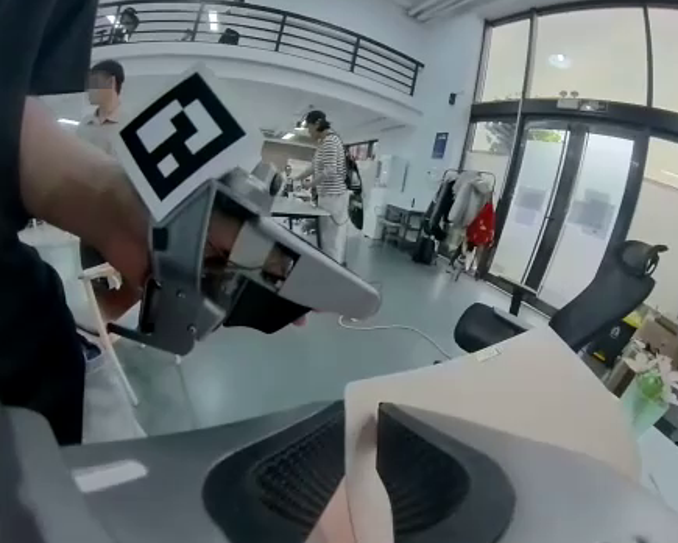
Determine whether the spot at pixel x=251, y=392 is located at a distance greater than 0.6 m from the camera.
Answer:
yes
What's the distance from my viewpoint to the spot at pixel x=287, y=375? Answer in a sentence.
Answer:
Its depth is about 1.21 m.
From the camera's point of view, is the spot at pixel x=334, y=283 or the spot at pixel x=215, y=239 farther away? Tell me briefly.
Answer:
the spot at pixel x=334, y=283
Estimate the distance from the camera to the spot at pixel x=474, y=156. Tell me briefly.
Answer:
About 3.05 m from the camera.
the depth at the spot at pixel x=550, y=292? Tell me briefly.
Answer:
About 2.15 m from the camera.
How far is the spot at pixel x=513, y=128 from where the picture was taken? Tell me briefly.
Answer:
Looks like 2.41 m.
Let me check the distance from the spot at pixel x=251, y=392 to the spot at pixel x=513, y=128. Tell me briefly.
Answer:
About 3.99 m.
